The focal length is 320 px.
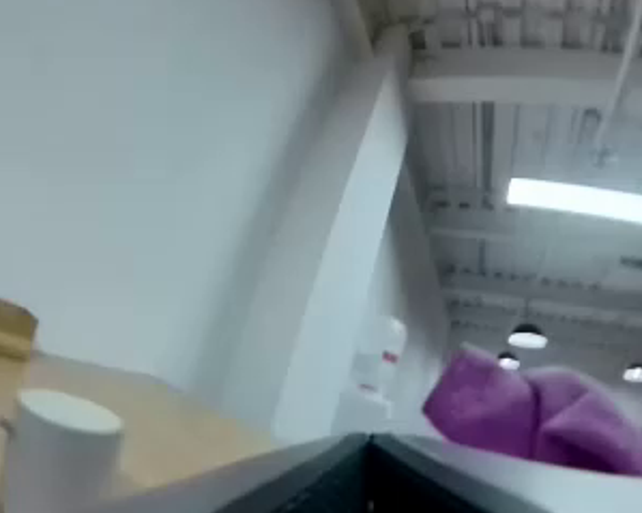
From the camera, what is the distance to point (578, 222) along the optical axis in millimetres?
2443

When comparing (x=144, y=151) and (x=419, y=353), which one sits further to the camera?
(x=419, y=353)

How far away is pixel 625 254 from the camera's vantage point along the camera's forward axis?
2323 millimetres

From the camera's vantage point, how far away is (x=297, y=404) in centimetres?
104.1

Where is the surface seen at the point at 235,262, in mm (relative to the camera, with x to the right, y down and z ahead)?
(-287, 20, 1073)

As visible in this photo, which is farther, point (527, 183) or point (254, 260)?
point (527, 183)

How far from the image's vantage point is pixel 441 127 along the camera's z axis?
7.312 feet

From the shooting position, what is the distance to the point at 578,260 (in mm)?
2898

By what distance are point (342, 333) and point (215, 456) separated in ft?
2.97

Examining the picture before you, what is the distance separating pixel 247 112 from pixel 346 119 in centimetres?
50.4

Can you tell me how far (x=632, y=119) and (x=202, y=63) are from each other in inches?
93.12

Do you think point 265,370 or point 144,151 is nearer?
point 144,151

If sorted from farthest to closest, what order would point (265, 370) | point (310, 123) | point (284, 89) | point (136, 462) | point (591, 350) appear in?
point (591, 350) > point (310, 123) > point (284, 89) > point (265, 370) > point (136, 462)

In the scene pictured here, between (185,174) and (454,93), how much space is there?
4.904ft

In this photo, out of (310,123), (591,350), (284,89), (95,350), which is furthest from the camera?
(591,350)

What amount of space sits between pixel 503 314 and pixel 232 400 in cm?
414.3

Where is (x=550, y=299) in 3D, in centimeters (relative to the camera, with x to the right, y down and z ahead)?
(288.5, 51.9, 346.6)

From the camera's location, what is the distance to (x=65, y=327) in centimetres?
62.2

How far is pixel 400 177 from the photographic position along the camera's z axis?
91.49 inches

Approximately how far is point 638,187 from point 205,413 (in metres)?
3.09

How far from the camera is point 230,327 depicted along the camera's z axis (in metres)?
1.08

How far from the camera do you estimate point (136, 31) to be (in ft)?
2.20

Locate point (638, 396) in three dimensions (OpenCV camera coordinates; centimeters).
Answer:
(420.2, 183.4, 289.1)
